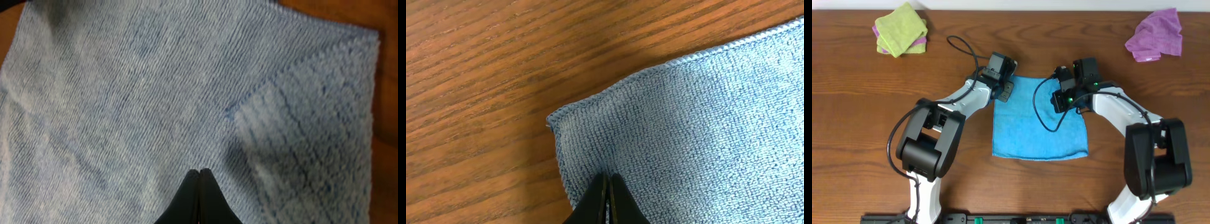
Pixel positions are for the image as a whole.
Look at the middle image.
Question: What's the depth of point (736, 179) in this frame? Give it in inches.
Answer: Approximately 3.6 in.

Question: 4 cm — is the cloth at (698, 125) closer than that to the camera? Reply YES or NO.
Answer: NO.

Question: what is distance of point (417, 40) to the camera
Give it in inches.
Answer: Around 4.2 in.

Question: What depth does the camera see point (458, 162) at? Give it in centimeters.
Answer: Close to 10.1 cm.

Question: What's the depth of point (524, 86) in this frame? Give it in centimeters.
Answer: About 10.2 cm from the camera.

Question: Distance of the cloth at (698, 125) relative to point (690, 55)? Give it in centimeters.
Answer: Around 3.3 cm.

